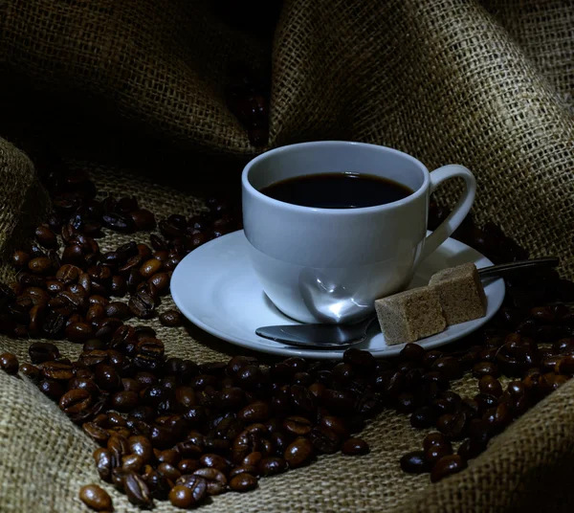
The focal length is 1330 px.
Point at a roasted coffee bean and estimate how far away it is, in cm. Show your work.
Position in the image: (447, 467)
Endpoints: (430, 476), (462, 458)
Size in the image = √((462 - 430)² + (476 - 458)²) = 37 px
True size ≈ 1.3 cm
Distance from the camera = focal length · true size / size in the image = 1330 · 1.3 / 37 = 46.7 cm
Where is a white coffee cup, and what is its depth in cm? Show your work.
Position in the image: (342, 238)
Endpoints: (250, 254), (474, 194)
Size in the image = √((474 - 250)² + (254 - 194)²) = 232 px
True size ≈ 10.0 cm
Distance from the camera = focal length · true size / size in the image = 1330 · 10.0 / 232 = 57.3 cm
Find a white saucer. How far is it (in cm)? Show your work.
Position in the image: (249, 308)
Endpoints: (171, 294), (501, 302)
Size in the image = √((501 - 171)² + (302 - 294)²) = 330 px
True size ≈ 15.2 cm
Distance from the camera = focal length · true size / size in the image = 1330 · 15.2 / 330 = 61.3 cm
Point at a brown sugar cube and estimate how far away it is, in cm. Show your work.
Position in the image: (410, 315)
Endpoints: (379, 321), (441, 309)
Size in the image = √((441 - 379)² + (321 - 309)²) = 63 px
True size ≈ 2.7 cm
Distance from the camera = focal length · true size / size in the image = 1330 · 2.7 / 63 = 57.0 cm
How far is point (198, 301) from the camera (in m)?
0.597
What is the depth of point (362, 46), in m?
0.687
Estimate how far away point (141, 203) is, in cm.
71.0
